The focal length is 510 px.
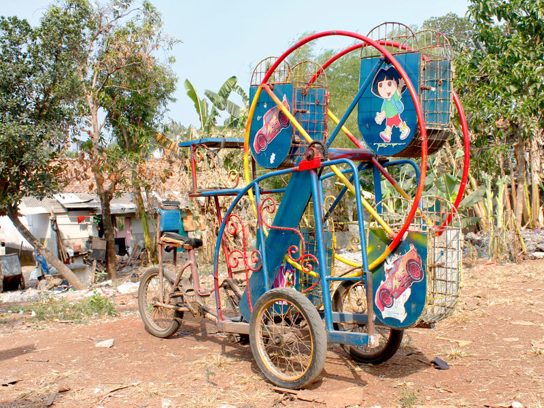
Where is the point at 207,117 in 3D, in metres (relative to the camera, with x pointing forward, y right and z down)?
(16.69, -2.11, -2.83)

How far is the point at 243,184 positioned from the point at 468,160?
35.2 ft

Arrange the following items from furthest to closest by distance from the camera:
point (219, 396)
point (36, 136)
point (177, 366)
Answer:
point (36, 136)
point (177, 366)
point (219, 396)

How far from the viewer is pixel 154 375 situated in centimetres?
482

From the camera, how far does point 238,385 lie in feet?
14.5

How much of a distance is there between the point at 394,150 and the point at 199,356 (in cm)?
300

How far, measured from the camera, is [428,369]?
4544 millimetres

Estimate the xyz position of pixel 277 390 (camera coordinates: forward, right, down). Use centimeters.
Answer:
(421, 5, 155)

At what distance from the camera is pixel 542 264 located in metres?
9.91

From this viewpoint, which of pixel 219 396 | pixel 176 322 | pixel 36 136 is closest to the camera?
pixel 219 396

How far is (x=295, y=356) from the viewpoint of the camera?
4.36 meters

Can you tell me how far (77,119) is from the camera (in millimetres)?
12621

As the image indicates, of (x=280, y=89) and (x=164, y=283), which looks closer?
(x=280, y=89)

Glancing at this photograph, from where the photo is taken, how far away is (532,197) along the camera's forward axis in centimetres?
1710

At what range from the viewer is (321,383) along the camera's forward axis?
4.32m

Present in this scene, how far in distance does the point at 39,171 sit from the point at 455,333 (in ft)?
32.5

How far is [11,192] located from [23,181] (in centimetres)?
41

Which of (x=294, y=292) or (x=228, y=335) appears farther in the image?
(x=228, y=335)

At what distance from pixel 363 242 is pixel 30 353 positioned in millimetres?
4238

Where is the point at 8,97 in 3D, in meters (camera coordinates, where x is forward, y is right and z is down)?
(10.97, -5.66, -2.29)

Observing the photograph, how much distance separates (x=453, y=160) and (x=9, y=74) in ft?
33.9

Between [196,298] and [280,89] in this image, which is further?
[196,298]

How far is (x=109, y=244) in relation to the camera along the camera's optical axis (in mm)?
14093
